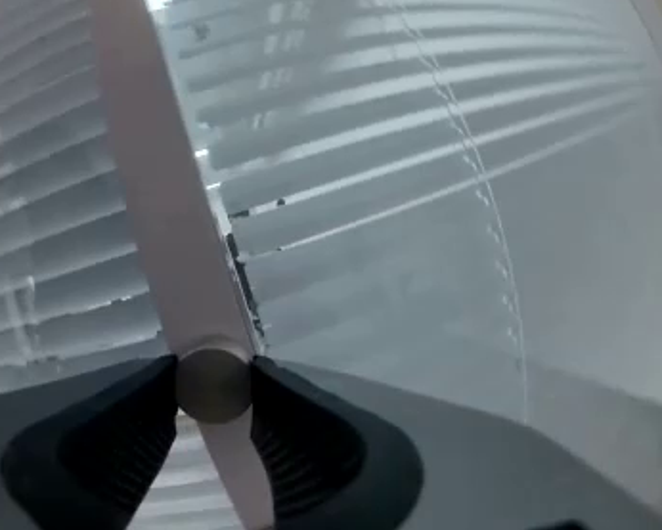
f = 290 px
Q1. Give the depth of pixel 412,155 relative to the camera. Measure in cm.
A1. 14.7

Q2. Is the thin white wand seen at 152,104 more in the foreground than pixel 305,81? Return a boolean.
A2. True

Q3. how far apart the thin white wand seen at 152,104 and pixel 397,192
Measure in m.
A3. 0.118

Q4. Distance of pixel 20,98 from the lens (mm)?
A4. 76

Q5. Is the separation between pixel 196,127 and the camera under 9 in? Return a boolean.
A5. True

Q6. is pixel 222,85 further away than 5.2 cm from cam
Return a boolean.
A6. True

